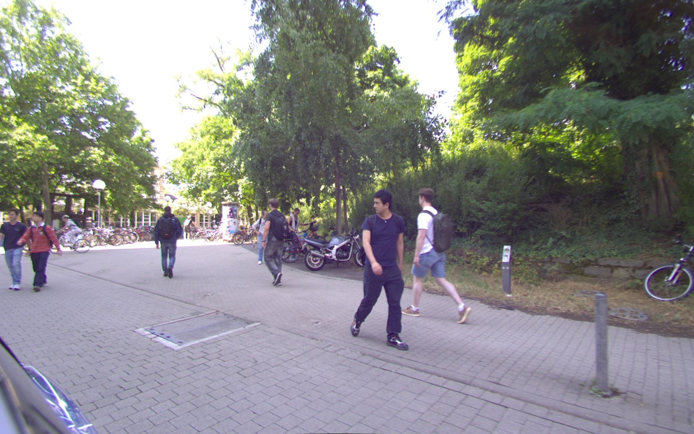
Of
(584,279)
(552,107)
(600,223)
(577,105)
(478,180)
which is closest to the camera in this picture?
(577,105)

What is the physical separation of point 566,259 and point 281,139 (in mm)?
8227

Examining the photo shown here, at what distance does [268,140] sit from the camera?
36.8 ft

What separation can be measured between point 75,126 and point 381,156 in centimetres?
3059

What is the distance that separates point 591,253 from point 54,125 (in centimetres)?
3409

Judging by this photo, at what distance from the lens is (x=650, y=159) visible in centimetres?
664

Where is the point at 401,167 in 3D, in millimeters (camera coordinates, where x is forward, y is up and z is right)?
(12586, 1628, 2077)

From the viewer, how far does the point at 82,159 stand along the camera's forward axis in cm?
2781

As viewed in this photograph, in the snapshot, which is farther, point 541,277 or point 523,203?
point 523,203

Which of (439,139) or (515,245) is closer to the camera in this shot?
(515,245)

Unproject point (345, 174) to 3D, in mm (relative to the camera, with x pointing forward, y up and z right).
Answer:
(11640, 1279, 137)

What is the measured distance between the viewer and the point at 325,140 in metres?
9.43

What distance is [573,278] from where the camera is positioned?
21.9ft

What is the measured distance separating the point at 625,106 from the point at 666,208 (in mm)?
2790

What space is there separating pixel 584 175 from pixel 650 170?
258cm

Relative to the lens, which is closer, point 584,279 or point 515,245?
point 584,279

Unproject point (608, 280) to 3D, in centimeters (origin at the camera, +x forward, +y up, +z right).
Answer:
(615, -106, 455)

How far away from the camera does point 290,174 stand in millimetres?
11316

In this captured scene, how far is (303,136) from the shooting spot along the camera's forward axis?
383 inches

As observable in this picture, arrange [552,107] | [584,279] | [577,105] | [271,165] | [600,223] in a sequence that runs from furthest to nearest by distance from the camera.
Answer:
1. [271,165]
2. [600,223]
3. [584,279]
4. [552,107]
5. [577,105]

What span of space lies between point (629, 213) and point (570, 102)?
3725 millimetres

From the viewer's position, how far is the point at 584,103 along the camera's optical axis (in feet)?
14.7

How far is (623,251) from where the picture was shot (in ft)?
20.1
